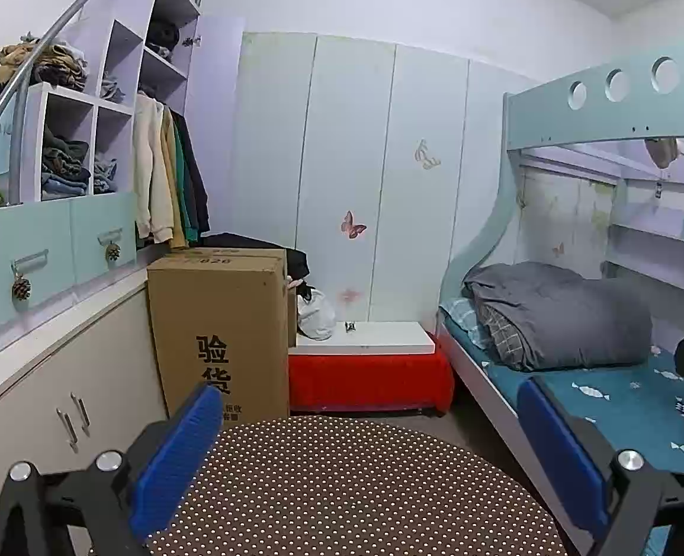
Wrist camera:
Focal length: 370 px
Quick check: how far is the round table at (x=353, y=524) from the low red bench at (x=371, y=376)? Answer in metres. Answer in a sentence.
I'd say 1.25 m.

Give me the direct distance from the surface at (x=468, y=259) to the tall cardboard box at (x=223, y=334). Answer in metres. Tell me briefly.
Close to 1.31 m.

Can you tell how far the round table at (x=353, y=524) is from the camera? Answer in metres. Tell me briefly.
About 0.37 m.

